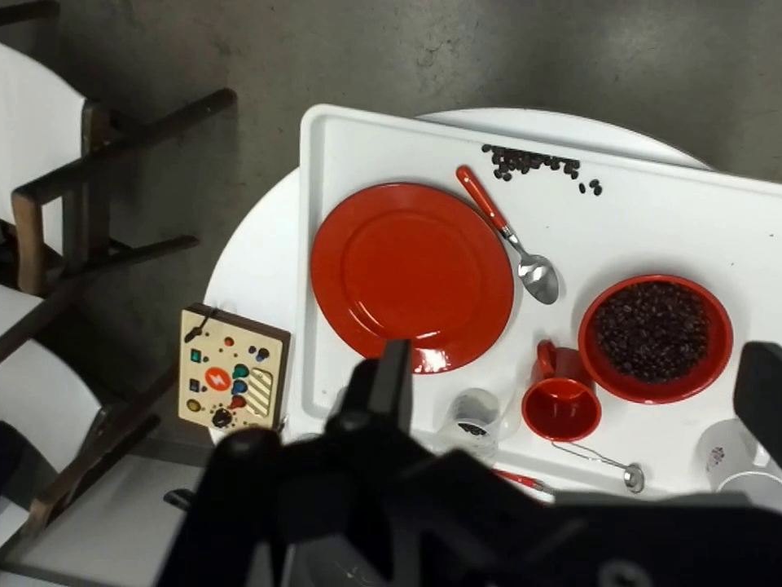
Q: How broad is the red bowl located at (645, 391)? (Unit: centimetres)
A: 16.5 centimetres
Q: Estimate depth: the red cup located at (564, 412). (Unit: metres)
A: 0.725 metres
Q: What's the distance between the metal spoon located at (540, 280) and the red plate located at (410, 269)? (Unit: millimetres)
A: 159 millimetres
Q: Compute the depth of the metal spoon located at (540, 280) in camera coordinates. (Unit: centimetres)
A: 70.6 centimetres
